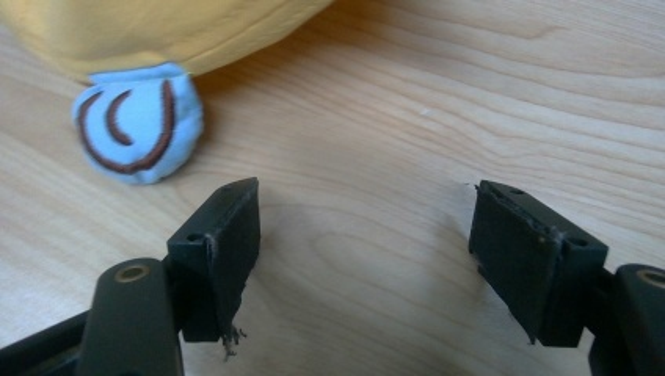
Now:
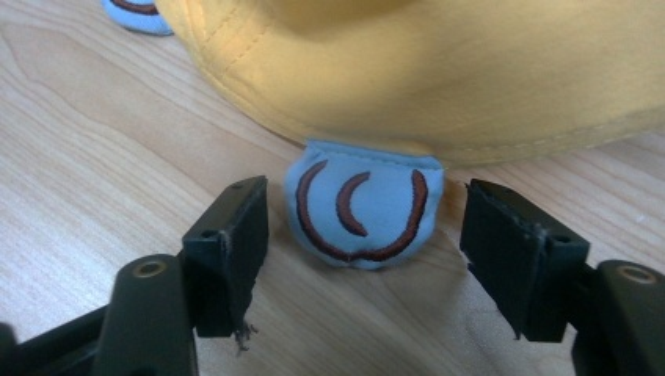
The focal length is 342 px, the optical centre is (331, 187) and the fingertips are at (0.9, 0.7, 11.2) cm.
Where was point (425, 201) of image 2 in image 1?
[174, 104]
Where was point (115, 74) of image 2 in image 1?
out of view
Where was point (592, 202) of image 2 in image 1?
[380, 104]
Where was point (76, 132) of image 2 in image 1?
out of view
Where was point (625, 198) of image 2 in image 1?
[411, 96]
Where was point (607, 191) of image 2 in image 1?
[396, 93]
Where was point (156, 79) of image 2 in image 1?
out of view
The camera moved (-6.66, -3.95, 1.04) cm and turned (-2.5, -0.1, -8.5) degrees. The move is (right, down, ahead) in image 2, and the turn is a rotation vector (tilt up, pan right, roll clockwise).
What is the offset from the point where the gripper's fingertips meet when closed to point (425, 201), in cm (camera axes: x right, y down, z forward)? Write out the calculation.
Match in image 1: (174, 104)
Lens distortion: small
Without the rotation = (174, 104) rotated by (2.5, 0.1, 8.5) degrees = (188, 65)
Parallax in x = 188 − 425 = -237 px
Pixels from centre = 188 − 331 = -143 px
Depth = (focal length × move right − pixels from centre × move ahead) / parallax = (342 × (-6.66) − (-143) × 1.04) / (-237) = (-2277.72 − (-148.72)) / (-237) = -2129 / (-237) = 9.0 cm
Right of the camera = (x − centre x) × depth / focal length = (425 − 331) × 9.0 / 342 = 2.5 cm
Down from the camera = (y − centre y) × depth / focal length = (201 − 187) × 9.0 / 342 = 0.4 cm
From the fingertips = (right, down, depth) − fingertips = (2.5, 0.4, 9.0) − (0.9, 0.7, 11.2) = (1.6, -0.3, -2.2) cm
Would closing now pinch that exact spot? yes
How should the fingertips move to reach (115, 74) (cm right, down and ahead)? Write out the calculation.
Match in image 1: out of view, so can't triangulate
Depth ≈ 12.9 cm
Right of the camera ≈ -8.3 cm
Down from the camera ≈ -4.3 cm
From the fingertips = (right, down, depth) − fingertips = (-8.3, -4.3, 12.9) − (0.9, 0.7, 11.2) = (-9.2, -5.0, 1.7) cm
Would closing now pinch that exact spot? no
